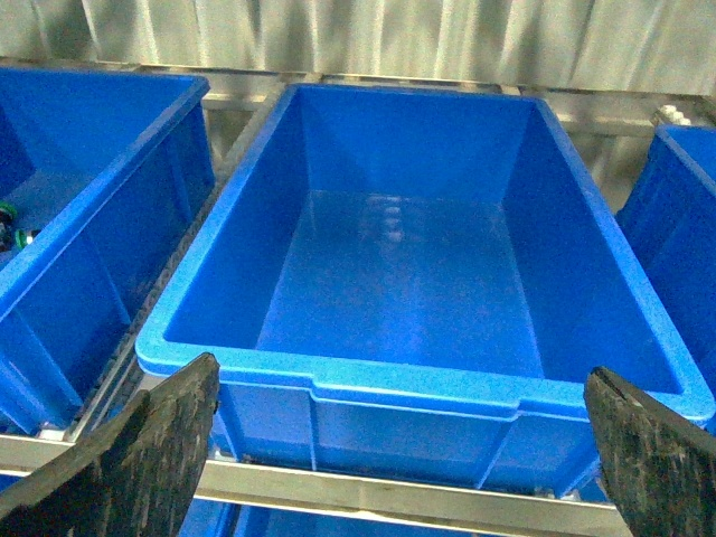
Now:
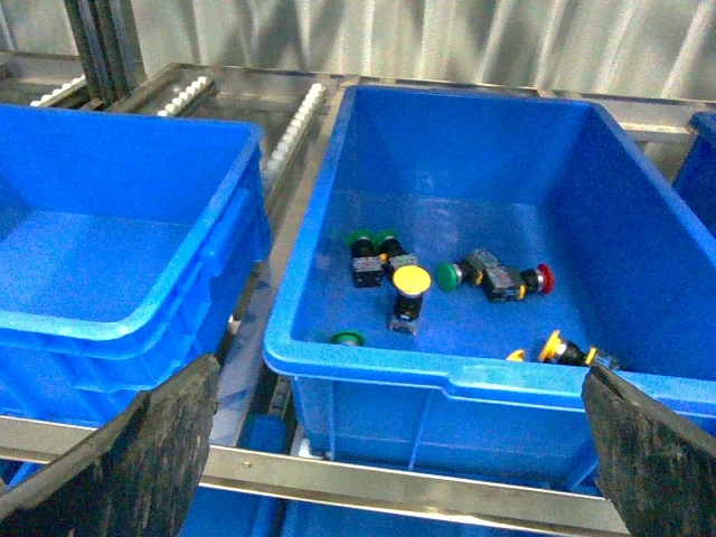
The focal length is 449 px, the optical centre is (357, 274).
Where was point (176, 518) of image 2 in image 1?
on the gripper
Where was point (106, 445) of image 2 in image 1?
on the gripper
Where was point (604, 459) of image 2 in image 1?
on the gripper
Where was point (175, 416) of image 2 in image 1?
on the gripper
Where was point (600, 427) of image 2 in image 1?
on the gripper
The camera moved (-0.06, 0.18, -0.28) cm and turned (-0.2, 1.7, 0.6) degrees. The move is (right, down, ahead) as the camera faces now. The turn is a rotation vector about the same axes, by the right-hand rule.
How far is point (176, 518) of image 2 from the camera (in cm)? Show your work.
In image 1: it moves with the camera, so can't triangulate
Depth: about 8.5 cm
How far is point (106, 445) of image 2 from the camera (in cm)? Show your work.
In image 1: it moves with the camera, so can't triangulate
Depth: about 7.0 cm
